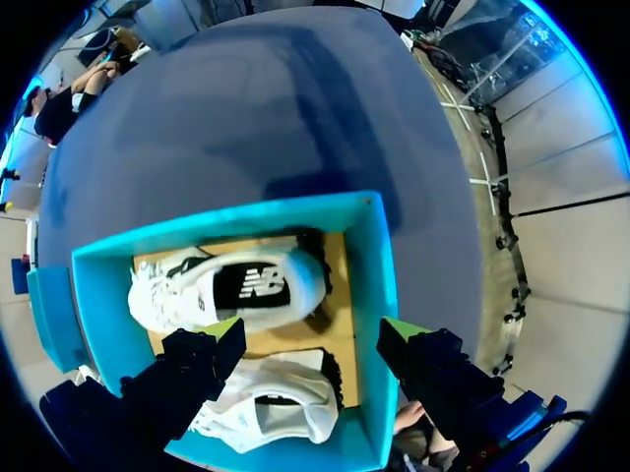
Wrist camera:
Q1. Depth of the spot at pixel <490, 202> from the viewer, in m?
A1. Approx. 1.049 m.

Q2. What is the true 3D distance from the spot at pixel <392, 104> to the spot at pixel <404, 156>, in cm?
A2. Approx. 10.5 cm.

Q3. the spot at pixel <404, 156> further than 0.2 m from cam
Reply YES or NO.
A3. YES.

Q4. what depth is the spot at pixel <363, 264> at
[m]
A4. Approx. 0.179 m.

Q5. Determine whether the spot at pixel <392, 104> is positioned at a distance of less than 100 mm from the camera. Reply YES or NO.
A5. NO.

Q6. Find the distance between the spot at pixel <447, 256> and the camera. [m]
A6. Approx. 0.269 m.

